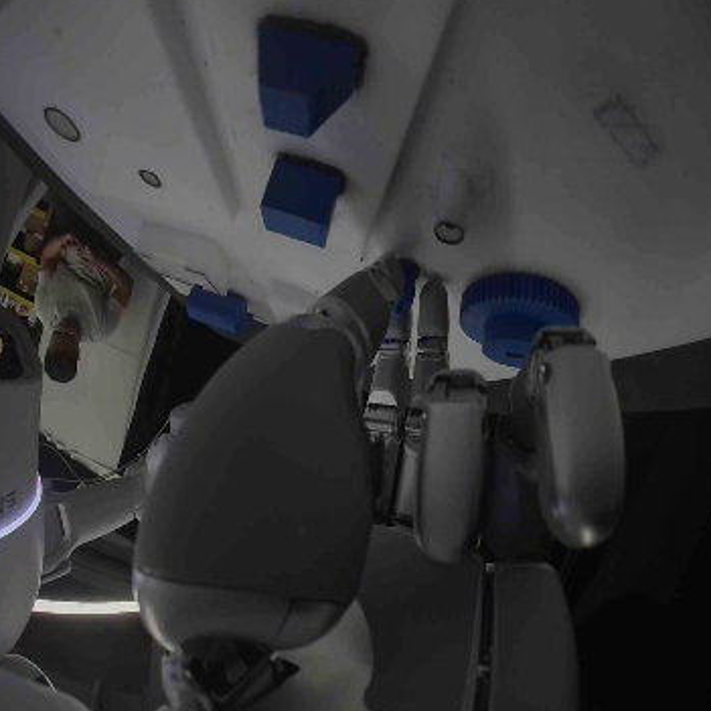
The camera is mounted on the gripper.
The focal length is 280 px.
Prompt: Which sits closer to the camera, the spot at (124, 487) or the blue gear @ (517, 312), in this frame?
Response: The blue gear @ (517, 312).

Prompt: What is the distance between the camera and the spot at (98, 375)?
Response: Around 1126 millimeters.

Prompt: i need the depth for the spot at (369, 154)
Response: Around 71 millimeters.

Prompt: Need the closer of the spot at (408, 201) and the spot at (430, 132) to the camera.
Response: The spot at (430, 132).

Prompt: Tell me how far it is between the spot at (408, 201) and the blue gear @ (517, 312).
Response: Around 64 millimeters.

